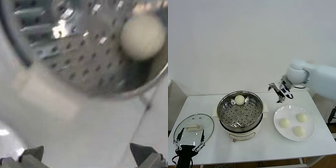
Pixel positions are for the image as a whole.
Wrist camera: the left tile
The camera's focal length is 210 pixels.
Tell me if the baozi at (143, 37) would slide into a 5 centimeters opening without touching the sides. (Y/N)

N

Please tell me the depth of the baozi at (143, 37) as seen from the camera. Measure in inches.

14.0 inches

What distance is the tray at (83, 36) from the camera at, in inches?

13.3 inches

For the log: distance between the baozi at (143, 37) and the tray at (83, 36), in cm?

10.1 centimeters

